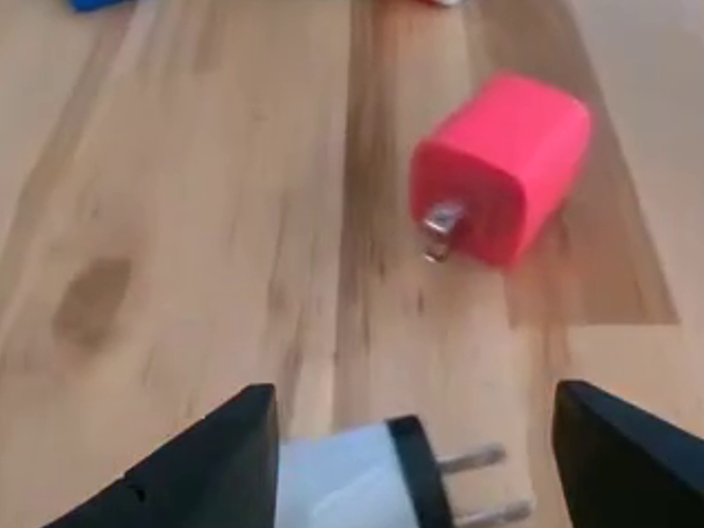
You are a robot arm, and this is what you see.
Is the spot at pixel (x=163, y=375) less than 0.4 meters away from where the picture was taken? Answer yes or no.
yes
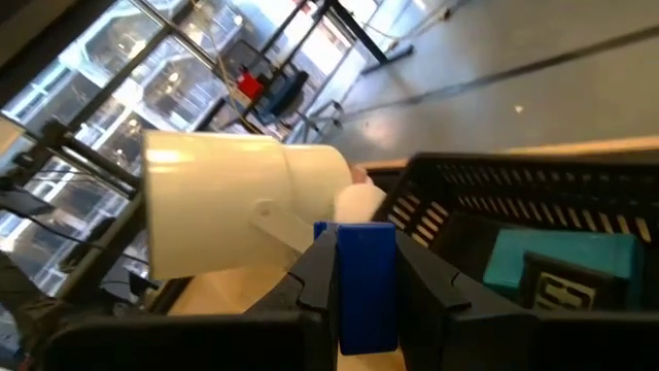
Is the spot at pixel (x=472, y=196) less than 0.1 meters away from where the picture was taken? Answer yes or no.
no
